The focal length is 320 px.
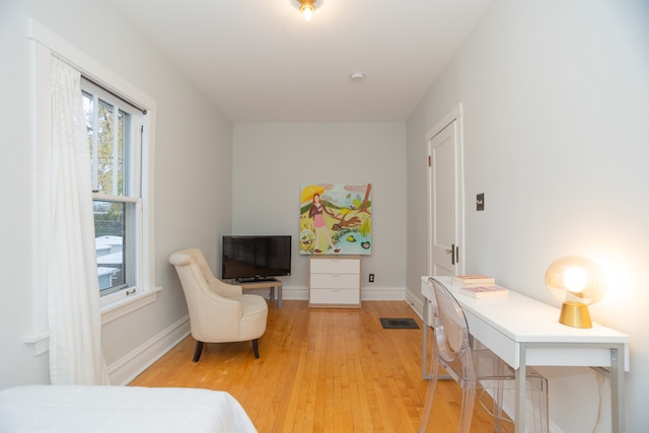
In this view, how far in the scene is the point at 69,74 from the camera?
1.74 meters

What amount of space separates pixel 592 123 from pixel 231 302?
2.47m

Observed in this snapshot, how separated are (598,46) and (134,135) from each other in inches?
110

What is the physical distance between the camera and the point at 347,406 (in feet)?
6.62

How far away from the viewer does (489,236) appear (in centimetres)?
218

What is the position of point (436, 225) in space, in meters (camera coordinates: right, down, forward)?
(1.14, 0.09, 3.29)

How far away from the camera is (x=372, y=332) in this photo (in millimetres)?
3398

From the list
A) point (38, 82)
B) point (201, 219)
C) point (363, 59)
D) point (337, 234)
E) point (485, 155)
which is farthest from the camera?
point (337, 234)

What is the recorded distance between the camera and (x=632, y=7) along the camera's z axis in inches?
45.8

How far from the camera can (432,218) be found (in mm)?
3387

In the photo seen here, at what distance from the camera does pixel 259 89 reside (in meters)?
3.50

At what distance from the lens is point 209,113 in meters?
3.81

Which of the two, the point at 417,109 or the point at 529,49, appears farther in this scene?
the point at 417,109

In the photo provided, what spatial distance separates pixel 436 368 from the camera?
1.70 meters

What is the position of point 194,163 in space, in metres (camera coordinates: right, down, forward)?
(-1.36, -0.55, 3.40)

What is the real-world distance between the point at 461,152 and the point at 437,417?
6.19ft

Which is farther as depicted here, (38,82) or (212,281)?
(212,281)

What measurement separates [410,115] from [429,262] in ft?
6.66

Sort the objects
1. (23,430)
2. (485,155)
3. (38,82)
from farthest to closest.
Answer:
(485,155) → (38,82) → (23,430)

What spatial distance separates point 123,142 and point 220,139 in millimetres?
1872

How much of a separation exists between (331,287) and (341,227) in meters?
0.85

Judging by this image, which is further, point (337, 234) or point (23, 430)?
point (337, 234)

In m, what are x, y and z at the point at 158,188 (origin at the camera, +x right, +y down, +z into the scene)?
(-1.38, -0.24, 2.70)
